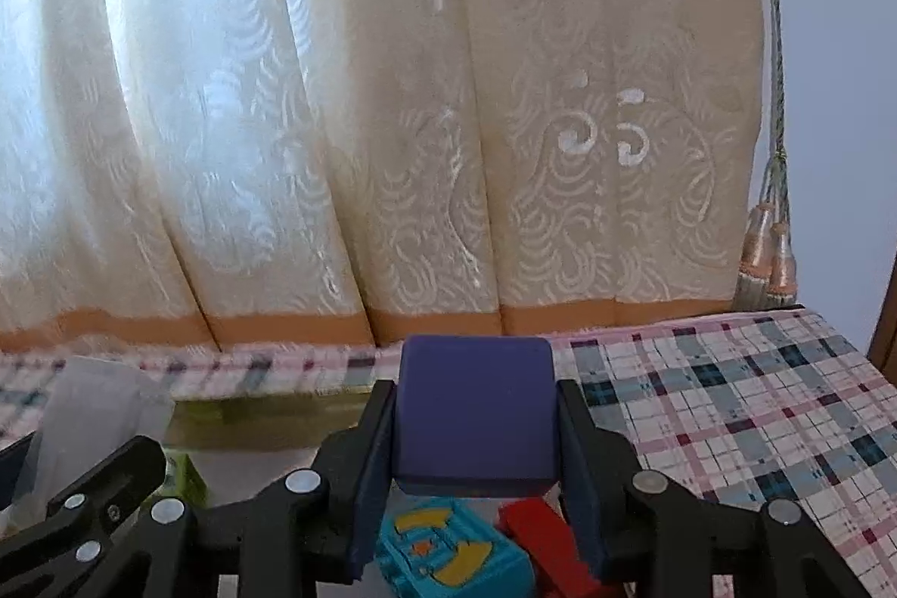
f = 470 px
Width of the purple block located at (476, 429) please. About 3.7 centimeters.
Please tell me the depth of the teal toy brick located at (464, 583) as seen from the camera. 12.7 centimeters or so.
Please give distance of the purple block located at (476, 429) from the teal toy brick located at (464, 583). About 7.0 centimeters apart.
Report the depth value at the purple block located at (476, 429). Around 10.1 centimeters.
